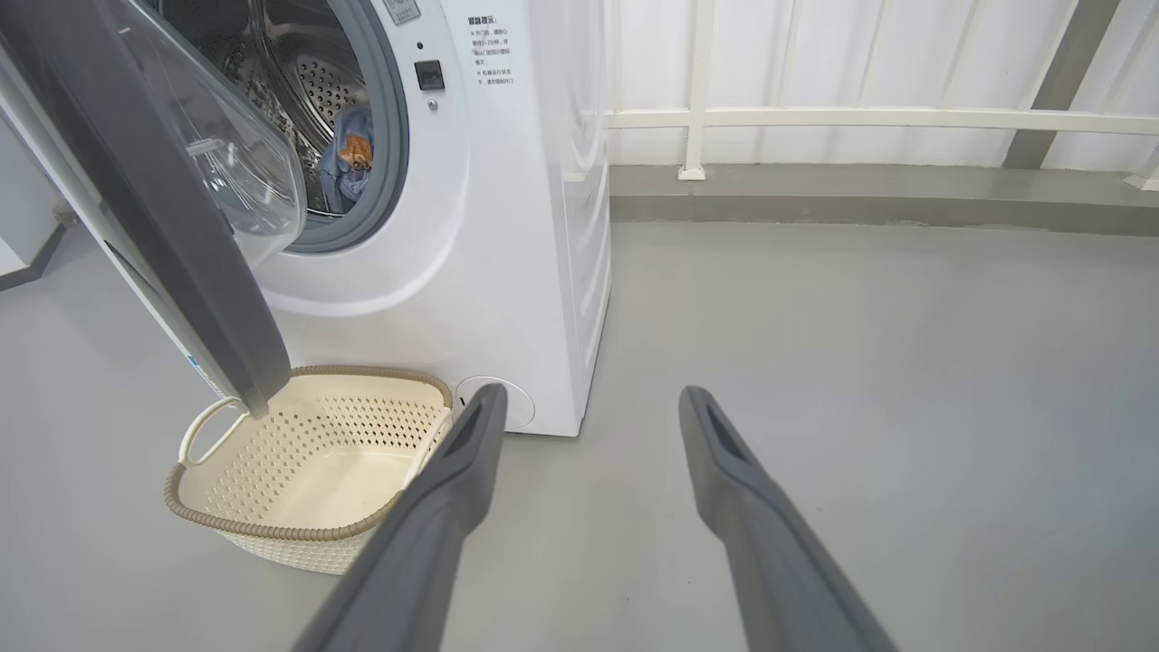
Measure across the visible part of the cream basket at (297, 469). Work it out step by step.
Physical span: about 23.0 cm
Edges: (255, 553), (350, 367)
Apparent span = sqrt((350 - 255)^2 + (553 - 367)^2) = 209 px
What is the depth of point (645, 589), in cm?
45.9
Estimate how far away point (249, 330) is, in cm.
24.1
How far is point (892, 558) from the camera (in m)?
0.463
